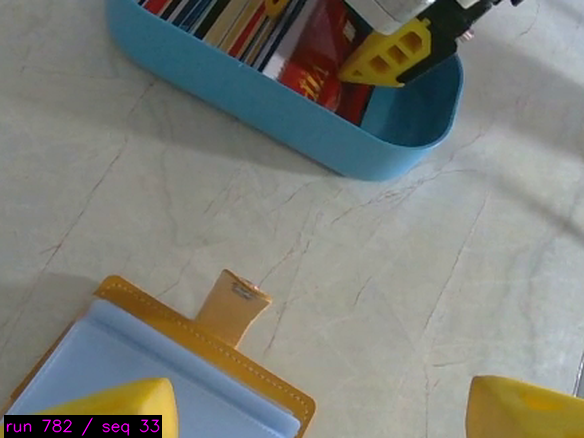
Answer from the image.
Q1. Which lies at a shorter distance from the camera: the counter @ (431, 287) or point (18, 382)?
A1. Comparing the counter @ (431, 287) and point (18, 382), the smaller distance from the camera belongs to point (18, 382).

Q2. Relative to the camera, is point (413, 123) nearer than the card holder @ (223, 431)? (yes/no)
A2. no

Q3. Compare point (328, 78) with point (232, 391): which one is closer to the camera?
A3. In the comparison between point (328, 78) and point (232, 391), the closer to the camera is point (232, 391).

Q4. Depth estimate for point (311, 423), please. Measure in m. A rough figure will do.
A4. The range from the camera to point (311, 423) is 0.23 meters.

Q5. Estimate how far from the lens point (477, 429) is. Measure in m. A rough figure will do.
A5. The depth of point (477, 429) is 0.09 meters.

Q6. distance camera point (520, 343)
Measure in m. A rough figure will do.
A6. Measured from the camera, point (520, 343) is 0.28 meters away.

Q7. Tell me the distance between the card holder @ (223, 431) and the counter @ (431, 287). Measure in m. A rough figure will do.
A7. The counter @ (431, 287) lies at a distance from the card holder @ (223, 431) of about 0.13 meters.

